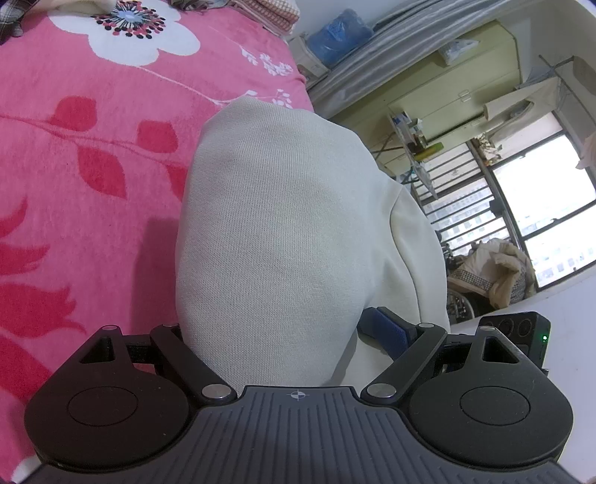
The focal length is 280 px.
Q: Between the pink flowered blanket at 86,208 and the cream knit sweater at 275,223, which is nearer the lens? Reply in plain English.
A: Of the cream knit sweater at 275,223 and the pink flowered blanket at 86,208, the one in front from the camera's view is the cream knit sweater.
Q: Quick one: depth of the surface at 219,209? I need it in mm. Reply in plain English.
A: The camera is separated from the surface at 219,209 by 108 mm.
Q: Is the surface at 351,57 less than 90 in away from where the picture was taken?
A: yes
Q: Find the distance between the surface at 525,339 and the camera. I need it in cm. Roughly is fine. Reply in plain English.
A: Looking through the camera, the surface at 525,339 is about 18 cm away.
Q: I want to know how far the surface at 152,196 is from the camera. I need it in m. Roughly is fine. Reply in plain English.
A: Looking through the camera, the surface at 152,196 is about 0.22 m away.
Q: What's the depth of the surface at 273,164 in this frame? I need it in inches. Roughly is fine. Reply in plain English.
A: Along the camera's viewing axis, the surface at 273,164 is 5 in out.
